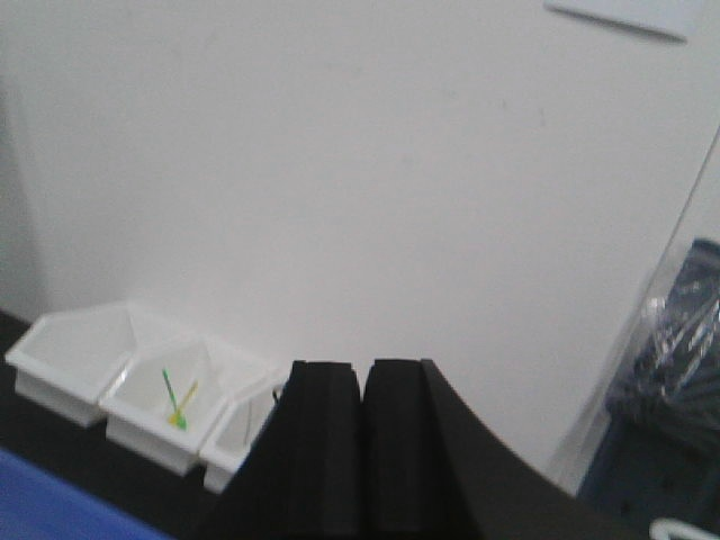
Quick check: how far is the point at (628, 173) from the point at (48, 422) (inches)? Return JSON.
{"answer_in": 35.5}
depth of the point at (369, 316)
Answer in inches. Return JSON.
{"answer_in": 36.3}
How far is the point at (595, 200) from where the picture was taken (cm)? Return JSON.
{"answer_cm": 84.3}
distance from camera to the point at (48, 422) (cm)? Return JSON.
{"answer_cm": 77.5}
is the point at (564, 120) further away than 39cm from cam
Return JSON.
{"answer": true}
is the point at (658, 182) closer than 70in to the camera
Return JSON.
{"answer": true}
